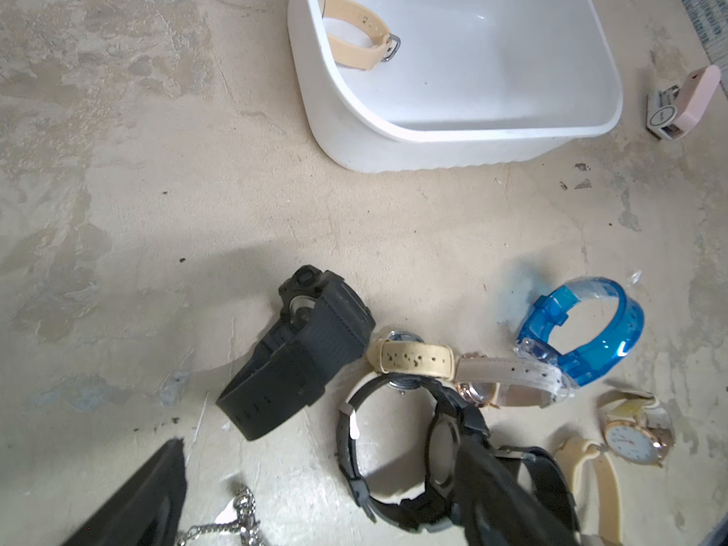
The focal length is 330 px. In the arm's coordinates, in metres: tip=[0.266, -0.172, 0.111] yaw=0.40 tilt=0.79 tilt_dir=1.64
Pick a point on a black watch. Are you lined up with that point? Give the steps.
Black watch: at (300, 356)
Spot straight below the gripper: (295, 429)
Offset right in the image ~ 0.000 m
Offset up in the image ~ 0.026 m
Image right, in the arm's axes = (cos(yaw), sin(yaw)) = (cos(0.40), sin(0.40)) = (0.921, 0.389)
Image up, in the arm's axes = (-sin(yaw), cos(yaw)) = (-0.389, 0.921)
Move = offset right * image right + offset up * image up = 0.000 * (0.921, 0.389) + 0.026 * (-0.389, 0.921) = (-0.010, 0.024) m
New position = tip + move = (0.266, -0.172) + (-0.010, 0.024) = (0.256, -0.148) m
Length of the move = sqrt((-0.010)**2 + 0.024**2) = 0.026 m
Lined up (within 0.02 m)? 0.026 >= 0.02, so no
